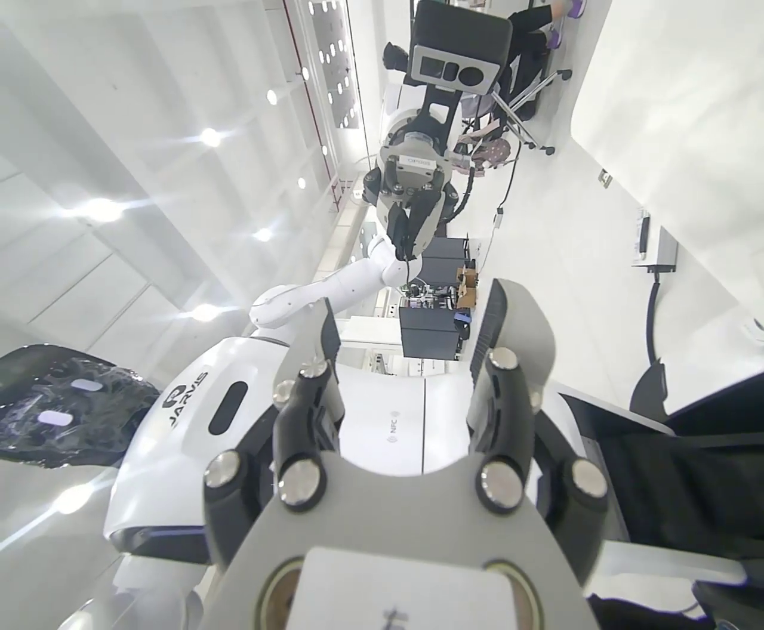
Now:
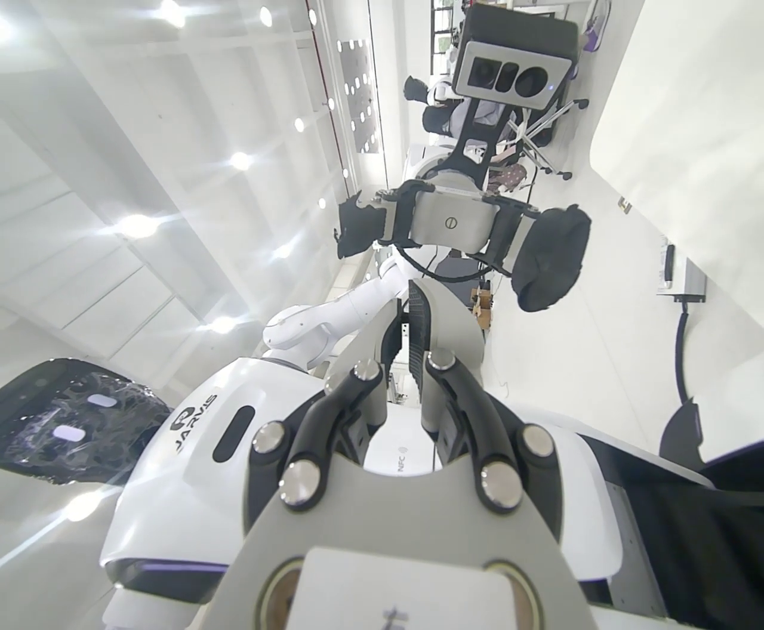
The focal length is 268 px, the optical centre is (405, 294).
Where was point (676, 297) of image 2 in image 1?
[649, 268]
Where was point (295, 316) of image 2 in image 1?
[282, 295]
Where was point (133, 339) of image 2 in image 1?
[109, 330]
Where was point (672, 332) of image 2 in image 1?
[645, 301]
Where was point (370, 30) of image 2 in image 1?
out of view
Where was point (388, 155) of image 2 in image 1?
[369, 130]
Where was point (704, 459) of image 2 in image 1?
[668, 412]
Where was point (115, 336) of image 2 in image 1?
[89, 327]
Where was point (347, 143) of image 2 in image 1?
[325, 117]
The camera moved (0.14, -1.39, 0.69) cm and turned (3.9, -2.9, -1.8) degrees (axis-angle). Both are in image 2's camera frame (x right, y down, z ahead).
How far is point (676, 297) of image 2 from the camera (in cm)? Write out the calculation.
Match in image 1: (649, 268)
Lens distortion: small
Corrected for the turn = (649, 268) rotated by (-3.9, 2.9, 1.8) degrees = (675, 294)
Parallax in y = 294 − 297 = -3 px, too small to triangulate
Depth ≈ 101.0 cm
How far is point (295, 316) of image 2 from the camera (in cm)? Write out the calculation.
Match in image 1: (282, 295)
Lens distortion: small
Corrected for the turn = (282, 295) rotated by (-3.9, 2.9, 1.8) degrees = (298, 309)
Parallax in y = 309 − 316 = -7 px, too small to triangulate
Depth ≈ 56.4 cm
